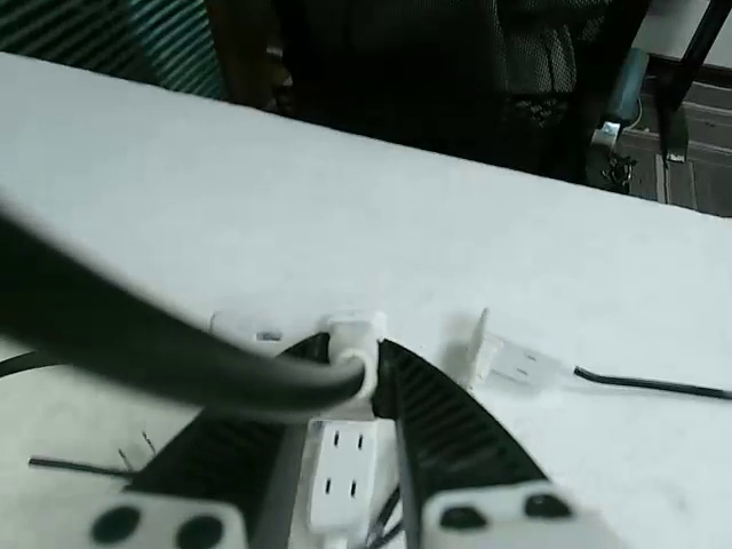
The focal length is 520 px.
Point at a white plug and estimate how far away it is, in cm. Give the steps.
Location: (341, 494)
Edge pixels: (313, 479), (373, 487)
Size in the image = √((373 - 313)² + (487 - 479)²) = 61 px
True size ≈ 3.0 cm
Depth = focal length × true size / size in the image = 520 × 3.0 / 61 = 25.6 cm
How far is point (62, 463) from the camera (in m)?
0.264
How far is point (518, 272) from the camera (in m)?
0.344
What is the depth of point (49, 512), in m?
0.249
